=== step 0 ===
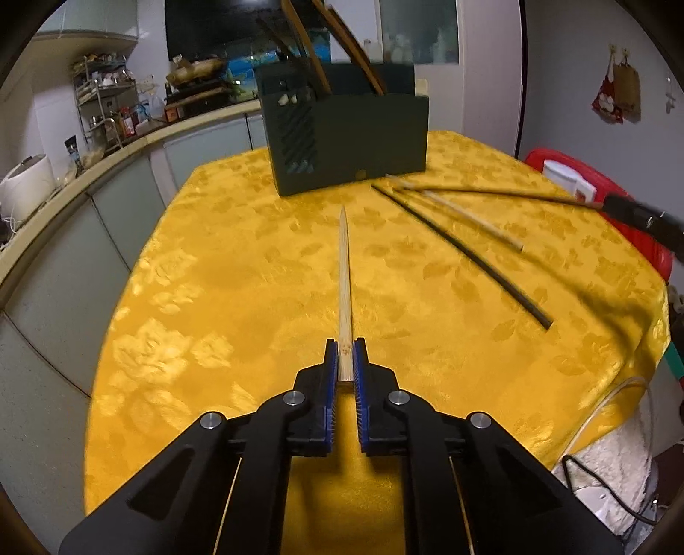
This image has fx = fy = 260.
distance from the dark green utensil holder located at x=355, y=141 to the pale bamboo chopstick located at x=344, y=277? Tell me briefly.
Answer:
Approximately 0.191 meters.
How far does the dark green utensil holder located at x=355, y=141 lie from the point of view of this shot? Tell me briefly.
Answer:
0.281 meters.
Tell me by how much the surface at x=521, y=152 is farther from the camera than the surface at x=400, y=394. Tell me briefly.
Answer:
Just about 1.632 meters.
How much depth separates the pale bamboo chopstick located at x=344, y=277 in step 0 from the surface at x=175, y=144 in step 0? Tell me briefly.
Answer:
Looks like 0.603 meters.
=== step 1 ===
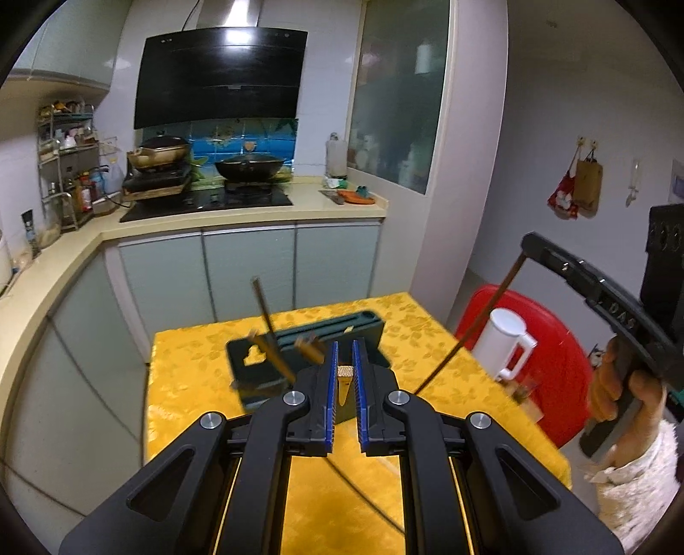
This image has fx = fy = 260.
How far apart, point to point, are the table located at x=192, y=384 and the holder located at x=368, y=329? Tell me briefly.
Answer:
Around 0.326 meters, point to point.
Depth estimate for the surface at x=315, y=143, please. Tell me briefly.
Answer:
Around 1.350 meters.
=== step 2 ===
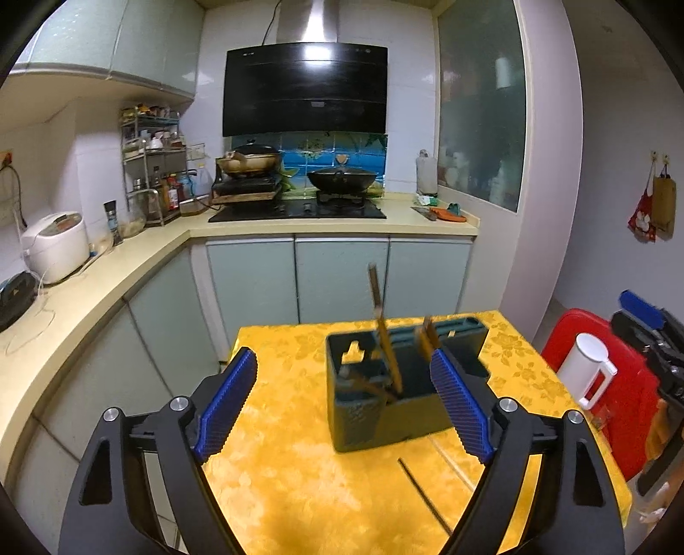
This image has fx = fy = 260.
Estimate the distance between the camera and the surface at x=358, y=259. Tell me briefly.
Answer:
I'd estimate 1.030 meters.
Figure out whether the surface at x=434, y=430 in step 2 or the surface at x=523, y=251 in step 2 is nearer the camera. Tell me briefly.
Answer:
The surface at x=434, y=430 in step 2 is nearer the lens.
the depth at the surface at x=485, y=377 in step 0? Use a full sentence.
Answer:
The camera is 0.125 meters from the surface at x=485, y=377 in step 0.
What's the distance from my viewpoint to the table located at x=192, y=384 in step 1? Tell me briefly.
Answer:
0.392 meters or so.
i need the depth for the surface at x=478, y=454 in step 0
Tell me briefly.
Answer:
The surface at x=478, y=454 in step 0 sits about 0.053 meters away.
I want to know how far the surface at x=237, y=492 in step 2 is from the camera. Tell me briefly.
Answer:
0.239 meters or so.
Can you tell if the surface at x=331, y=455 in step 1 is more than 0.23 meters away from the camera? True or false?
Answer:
true
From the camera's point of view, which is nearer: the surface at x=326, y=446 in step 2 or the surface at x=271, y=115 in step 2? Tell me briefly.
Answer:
the surface at x=326, y=446 in step 2
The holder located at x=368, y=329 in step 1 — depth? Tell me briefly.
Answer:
Somewhere near 0.351 meters.
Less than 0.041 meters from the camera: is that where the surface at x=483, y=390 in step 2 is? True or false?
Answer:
false
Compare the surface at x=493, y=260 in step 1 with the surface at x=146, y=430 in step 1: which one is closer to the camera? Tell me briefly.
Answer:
the surface at x=146, y=430 in step 1
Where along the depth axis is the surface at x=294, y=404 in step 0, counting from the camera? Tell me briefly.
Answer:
Estimated at 0.077 meters.
